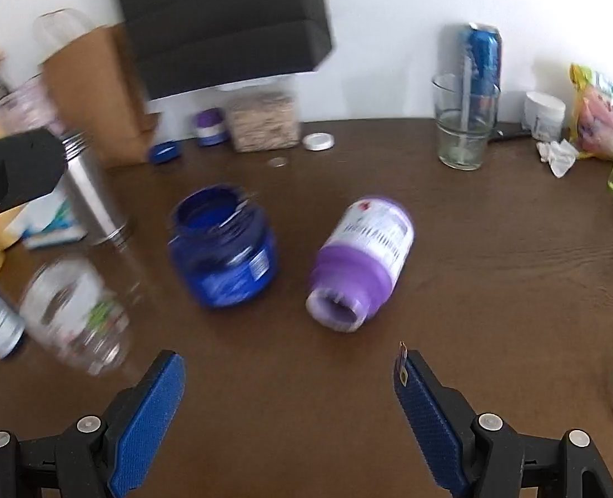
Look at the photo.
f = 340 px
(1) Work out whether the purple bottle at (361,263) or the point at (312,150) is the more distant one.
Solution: The point at (312,150)
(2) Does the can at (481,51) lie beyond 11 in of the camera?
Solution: Yep
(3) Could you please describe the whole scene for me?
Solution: A brown tabletop holds an assortment of containers, including a blue jar and a purple bottle in the middle. A paper bag, a glass, a can and a colourful bag are among the items farther back, against a pale wall. Two blue-padded gripper fingers reach in from the bottom of the view.
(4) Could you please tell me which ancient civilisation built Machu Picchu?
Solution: The Inca
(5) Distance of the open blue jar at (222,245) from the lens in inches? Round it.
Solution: Approx. 10 in
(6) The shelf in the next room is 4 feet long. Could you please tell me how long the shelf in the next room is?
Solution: 4 feet
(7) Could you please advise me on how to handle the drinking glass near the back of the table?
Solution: Grip gently and keep it upright.
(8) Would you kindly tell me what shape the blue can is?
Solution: The blue can is a tall, slim cylinder.
